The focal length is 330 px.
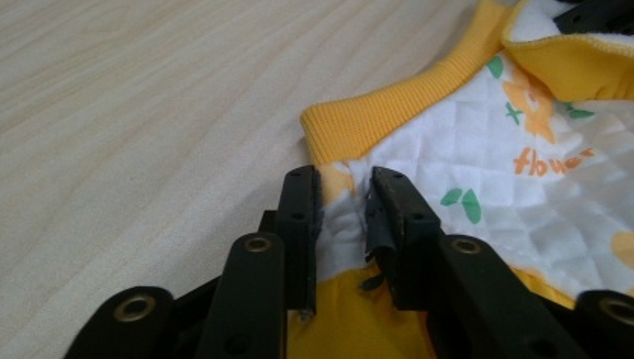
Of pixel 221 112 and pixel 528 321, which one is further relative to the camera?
pixel 221 112

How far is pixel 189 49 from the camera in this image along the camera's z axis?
131 mm

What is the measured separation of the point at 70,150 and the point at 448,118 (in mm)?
126

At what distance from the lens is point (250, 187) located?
0.11m

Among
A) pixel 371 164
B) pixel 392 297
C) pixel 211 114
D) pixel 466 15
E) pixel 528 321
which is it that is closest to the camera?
pixel 528 321

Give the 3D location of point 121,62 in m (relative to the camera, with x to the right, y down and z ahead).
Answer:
(-0.076, -0.045, 0.126)

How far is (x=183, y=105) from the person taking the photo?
0.12m

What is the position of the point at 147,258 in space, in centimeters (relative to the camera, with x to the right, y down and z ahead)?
(-5.3, 2.5, 10.2)

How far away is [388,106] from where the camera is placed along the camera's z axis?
0.10m

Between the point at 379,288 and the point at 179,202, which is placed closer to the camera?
the point at 379,288

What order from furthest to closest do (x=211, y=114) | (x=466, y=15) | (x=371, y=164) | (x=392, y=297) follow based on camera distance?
(x=466, y=15), (x=211, y=114), (x=371, y=164), (x=392, y=297)

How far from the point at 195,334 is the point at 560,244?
0.308 feet

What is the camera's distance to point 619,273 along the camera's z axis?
0.08m

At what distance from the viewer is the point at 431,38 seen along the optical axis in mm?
148

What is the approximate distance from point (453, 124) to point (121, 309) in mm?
95

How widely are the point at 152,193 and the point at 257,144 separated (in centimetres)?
3.9

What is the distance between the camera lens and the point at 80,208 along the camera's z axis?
0.10 m

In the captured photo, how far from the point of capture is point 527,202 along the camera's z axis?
0.10 m

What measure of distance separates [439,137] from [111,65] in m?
0.12

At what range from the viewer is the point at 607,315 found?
0.169 ft

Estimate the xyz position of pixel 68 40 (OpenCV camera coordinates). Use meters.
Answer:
(-0.098, -0.055, 0.127)

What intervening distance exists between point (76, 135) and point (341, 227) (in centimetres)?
9.8

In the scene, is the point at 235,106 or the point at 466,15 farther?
the point at 466,15
